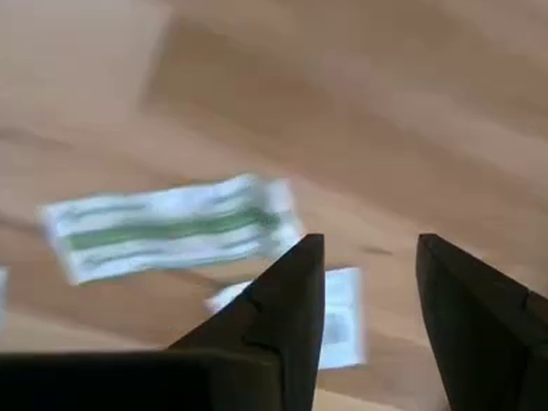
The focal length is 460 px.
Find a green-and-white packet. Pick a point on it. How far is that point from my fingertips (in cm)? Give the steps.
Where the fingertips would meet: pixel (376, 251), depth ≈ 10.9 cm
Green-and-white packet: pixel (192, 226), depth ≈ 16.2 cm
Ahead = object depth - fingertip depth = 16.2 - 10.9 = 5.3 cm
Right of the fingertips ≈ -6.0 cm
Down from the fingertips ≈ 0.0 cm
Total distance = √(ahead² + right² + down²) = √(5.3² + (-6.0)² + 0.0²) = 8.0 cm
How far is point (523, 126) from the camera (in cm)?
15.9
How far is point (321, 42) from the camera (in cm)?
13.8
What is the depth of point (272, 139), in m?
0.150
